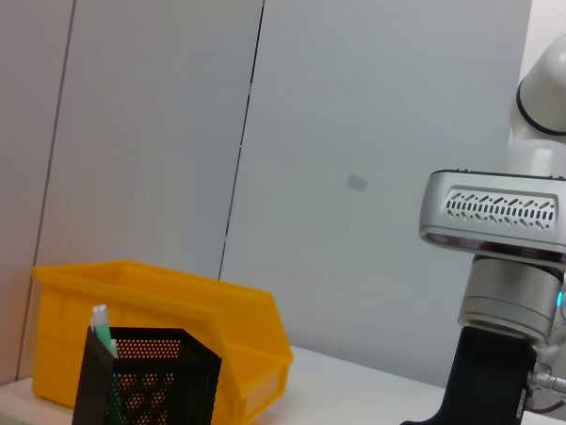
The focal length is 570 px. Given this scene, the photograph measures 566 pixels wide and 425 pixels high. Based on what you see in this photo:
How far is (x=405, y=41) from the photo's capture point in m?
0.879

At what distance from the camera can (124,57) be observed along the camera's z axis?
641 millimetres

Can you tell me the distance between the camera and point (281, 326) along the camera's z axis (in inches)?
23.05

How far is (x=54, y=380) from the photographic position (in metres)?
0.524

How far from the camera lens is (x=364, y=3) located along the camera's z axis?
0.898 metres

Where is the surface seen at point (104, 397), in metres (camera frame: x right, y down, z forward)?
(-0.107, 0.110, 0.343)

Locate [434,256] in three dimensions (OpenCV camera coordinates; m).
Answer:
(0.225, 0.066, 0.858)

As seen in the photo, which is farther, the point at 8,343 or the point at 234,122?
the point at 234,122

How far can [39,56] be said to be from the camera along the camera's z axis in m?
0.528

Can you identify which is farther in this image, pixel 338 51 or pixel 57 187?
pixel 338 51

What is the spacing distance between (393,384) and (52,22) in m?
0.591

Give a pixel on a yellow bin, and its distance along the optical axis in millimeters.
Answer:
(174, 308), 473 millimeters

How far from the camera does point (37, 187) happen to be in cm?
55.0

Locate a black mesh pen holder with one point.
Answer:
(146, 386)

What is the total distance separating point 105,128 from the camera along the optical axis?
63.1 cm

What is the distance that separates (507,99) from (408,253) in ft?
0.865

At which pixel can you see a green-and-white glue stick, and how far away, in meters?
(100, 326), 0.390 meters

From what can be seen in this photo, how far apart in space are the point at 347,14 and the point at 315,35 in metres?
0.058

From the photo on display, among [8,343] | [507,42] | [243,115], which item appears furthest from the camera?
[243,115]

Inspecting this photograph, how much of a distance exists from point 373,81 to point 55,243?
53.5cm
